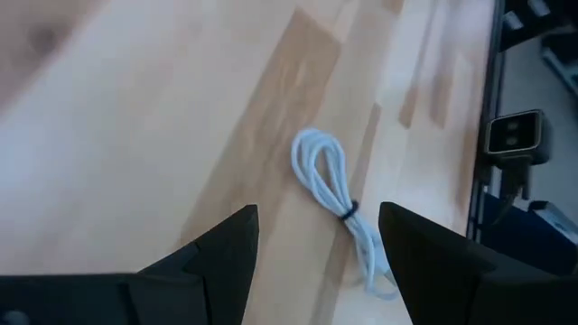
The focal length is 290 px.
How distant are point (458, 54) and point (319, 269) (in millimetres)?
285

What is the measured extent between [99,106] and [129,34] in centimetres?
4.2

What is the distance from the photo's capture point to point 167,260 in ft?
0.212

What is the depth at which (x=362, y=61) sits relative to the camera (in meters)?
0.237

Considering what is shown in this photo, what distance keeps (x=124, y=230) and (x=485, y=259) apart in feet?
0.457

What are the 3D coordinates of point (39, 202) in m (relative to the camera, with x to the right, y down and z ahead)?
(-0.105, 0.016, 0.120)

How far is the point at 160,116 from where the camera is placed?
15.1 cm

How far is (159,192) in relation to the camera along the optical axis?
14.4 cm

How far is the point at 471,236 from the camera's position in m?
0.272

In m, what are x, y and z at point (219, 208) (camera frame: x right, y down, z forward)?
(-0.039, 0.024, 0.158)

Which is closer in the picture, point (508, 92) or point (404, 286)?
point (404, 286)

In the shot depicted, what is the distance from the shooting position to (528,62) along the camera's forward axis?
105.31 inches

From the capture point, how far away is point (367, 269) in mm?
200

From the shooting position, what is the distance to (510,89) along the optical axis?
2381 millimetres

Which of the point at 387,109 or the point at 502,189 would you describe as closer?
the point at 387,109

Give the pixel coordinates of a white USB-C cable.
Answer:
[327, 184]

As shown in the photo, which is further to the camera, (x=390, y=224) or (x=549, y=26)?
(x=549, y=26)

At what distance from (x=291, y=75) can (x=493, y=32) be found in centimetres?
33.1
